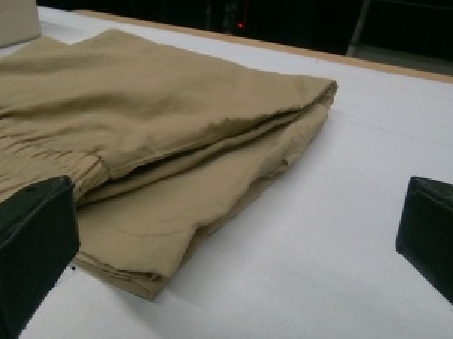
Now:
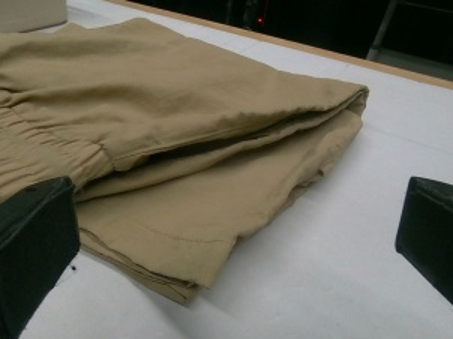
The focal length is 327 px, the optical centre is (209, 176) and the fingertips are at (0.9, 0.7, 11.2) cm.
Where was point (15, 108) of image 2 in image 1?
out of view
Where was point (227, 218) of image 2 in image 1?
[188, 211]
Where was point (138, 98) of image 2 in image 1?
[120, 105]
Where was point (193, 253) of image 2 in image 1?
[154, 246]
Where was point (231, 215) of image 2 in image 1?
[193, 207]
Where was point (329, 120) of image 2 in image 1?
[301, 114]
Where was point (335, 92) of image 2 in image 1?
[308, 88]
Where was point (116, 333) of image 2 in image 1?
[80, 332]
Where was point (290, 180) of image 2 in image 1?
[252, 171]
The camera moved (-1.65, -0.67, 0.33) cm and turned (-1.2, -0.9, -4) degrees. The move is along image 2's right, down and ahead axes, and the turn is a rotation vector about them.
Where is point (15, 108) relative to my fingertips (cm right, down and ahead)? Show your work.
Match in image 1: out of view, so can't triangulate
Estimated depth ≈ 22.2 cm
Right of the camera ≈ -13.3 cm
Down from the camera ≈ -4.7 cm
From the fingertips = (right, down, depth) - fingertips = (-13.3, -4.7, 22.2) - (0.9, 0.7, 11.2) = (-14.2, -5.4, 11.0) cm
Would the fingertips close on that exact spot? no
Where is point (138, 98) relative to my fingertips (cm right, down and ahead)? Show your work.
Match in image 1: (120, 105)
Lens distortion: small
With the camera's turn undone = (120, 105) rotated by (1.2, 0.9, 4) degrees = (130, 92)
Disparity in x = 130 - 138 = -8 px, too small to triangulate
Estimated depth ≈ 23.8 cm
Right of the camera = (x - centre x) · depth / focal length = (138 - 209) · 23.8 / 327 = -5.2 cm
Down from the camera = (y - centre y) · depth / focal length = (98 - 176) · 23.8 / 327 = -5.7 cm
From the fingertips = (right, down, depth) - fingertips = (-5.2, -5.7, 23.8) - (0.9, 0.7, 11.2) = (-6.1, -6.4, 12.6) cm
Would the fingertips close on that exact spot? no
